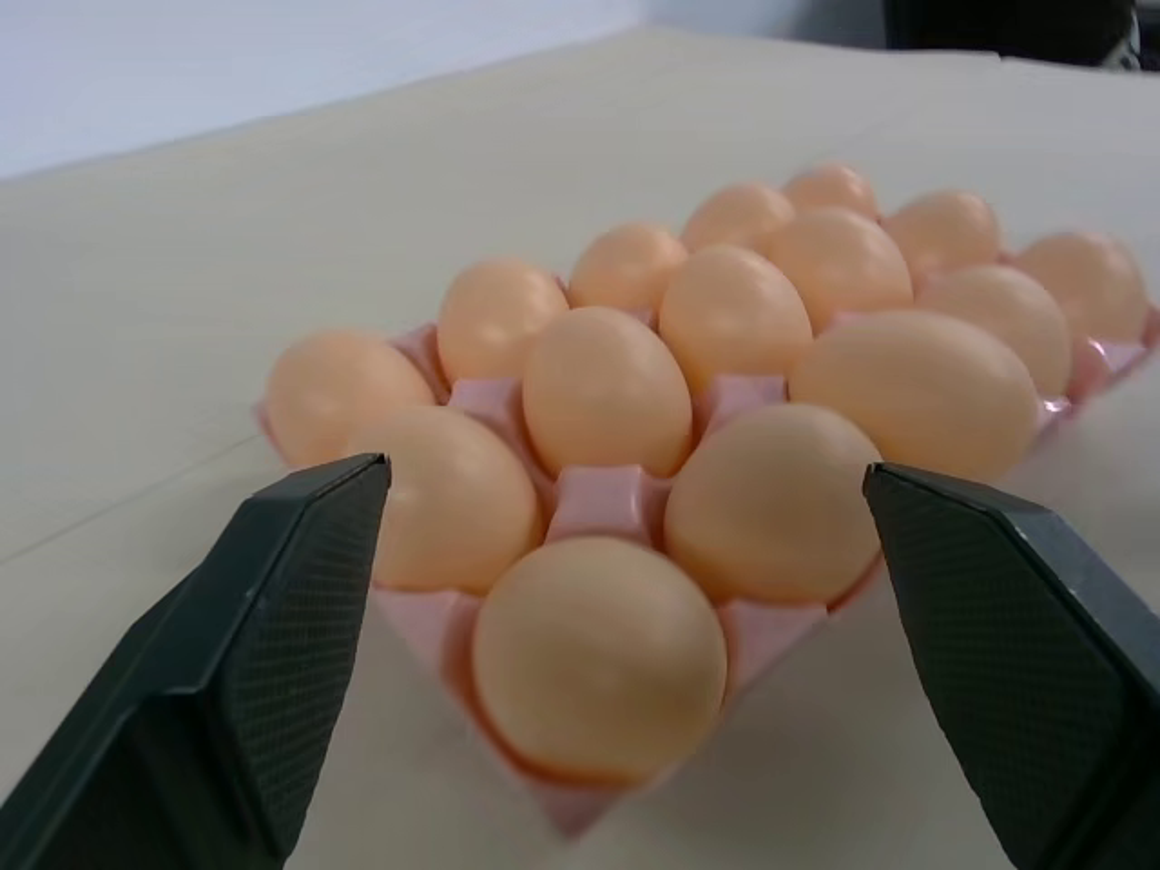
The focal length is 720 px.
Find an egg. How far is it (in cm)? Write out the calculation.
Pixel: (599, 644)
Edges: (474, 646), (726, 674)
Span in pixels = sqrt((726 - 474)^2 + (674 - 646)^2) = 254 px
True span: about 4.0 cm
Depth = focal length * true span / span in pixels = 720 * 4.0 / 254 = 11.3 cm
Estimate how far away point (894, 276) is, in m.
0.180
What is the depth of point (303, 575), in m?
0.071
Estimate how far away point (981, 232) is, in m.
0.205
